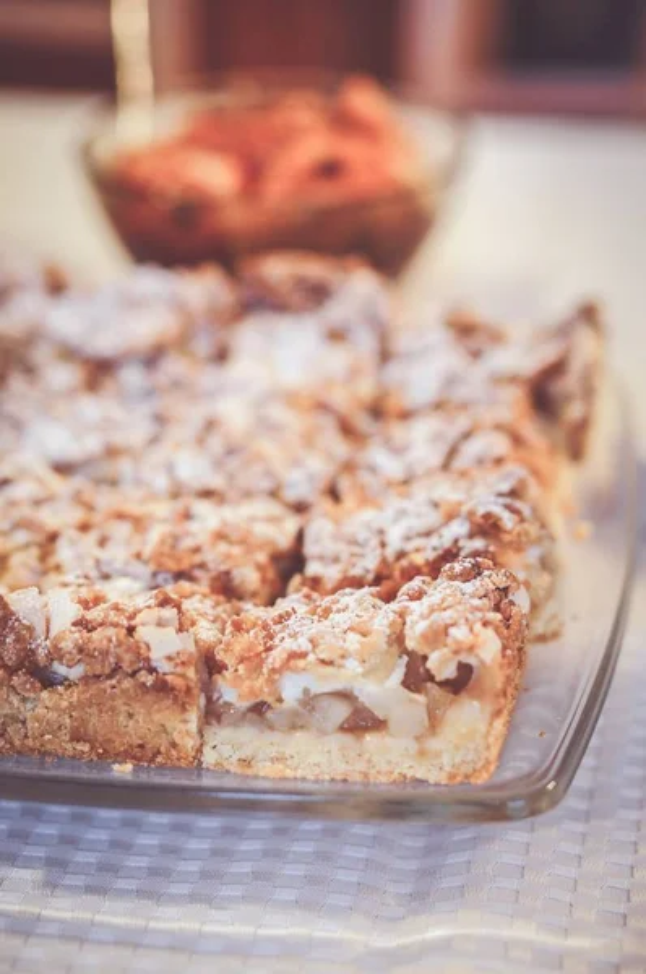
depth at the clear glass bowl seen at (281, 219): 31 inches
